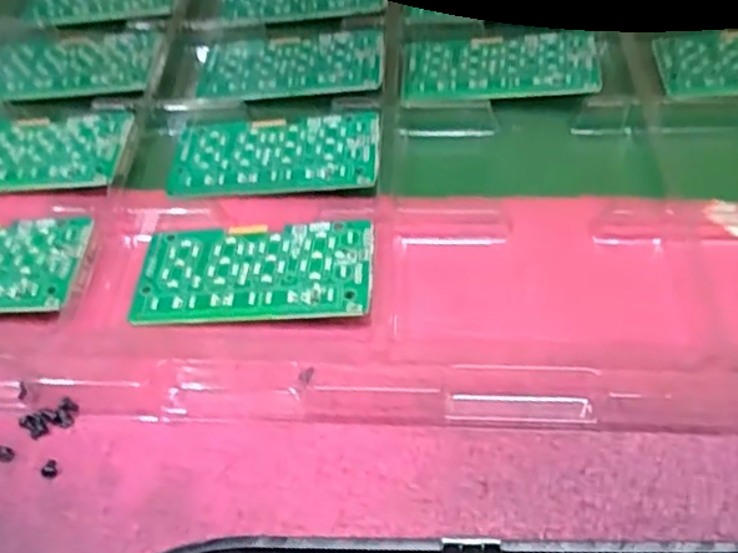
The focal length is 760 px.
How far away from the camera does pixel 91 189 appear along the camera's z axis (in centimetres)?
33.3

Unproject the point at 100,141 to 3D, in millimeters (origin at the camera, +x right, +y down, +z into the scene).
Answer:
(-125, -63, 351)

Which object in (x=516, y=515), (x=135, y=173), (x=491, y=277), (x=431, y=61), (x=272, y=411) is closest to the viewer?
(x=516, y=515)

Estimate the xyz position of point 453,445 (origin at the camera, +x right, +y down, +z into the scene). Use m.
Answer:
(0.029, 0.058, 0.262)

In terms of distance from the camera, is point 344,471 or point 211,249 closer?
point 344,471

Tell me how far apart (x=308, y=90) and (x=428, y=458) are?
20.1 cm

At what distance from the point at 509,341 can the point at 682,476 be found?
73 mm

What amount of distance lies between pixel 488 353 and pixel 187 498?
0.389ft

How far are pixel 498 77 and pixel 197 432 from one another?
8.92 inches

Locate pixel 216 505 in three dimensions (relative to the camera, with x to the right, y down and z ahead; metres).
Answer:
(-0.050, 0.075, 0.250)

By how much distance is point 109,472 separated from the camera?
260 millimetres

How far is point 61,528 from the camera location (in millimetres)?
247

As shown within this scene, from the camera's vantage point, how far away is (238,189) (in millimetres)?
339

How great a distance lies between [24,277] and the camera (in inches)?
11.86

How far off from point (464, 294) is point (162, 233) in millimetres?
129

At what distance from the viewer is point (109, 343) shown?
11.38 inches

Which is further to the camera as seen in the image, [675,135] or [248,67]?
[248,67]

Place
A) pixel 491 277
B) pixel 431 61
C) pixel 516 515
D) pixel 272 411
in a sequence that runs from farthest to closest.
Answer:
pixel 431 61 > pixel 491 277 > pixel 272 411 > pixel 516 515

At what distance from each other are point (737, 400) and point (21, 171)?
30.9 centimetres

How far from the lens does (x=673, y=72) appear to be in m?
0.385

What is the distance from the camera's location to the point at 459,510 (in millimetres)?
248

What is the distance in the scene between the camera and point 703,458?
10.13 inches

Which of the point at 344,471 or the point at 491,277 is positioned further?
the point at 491,277
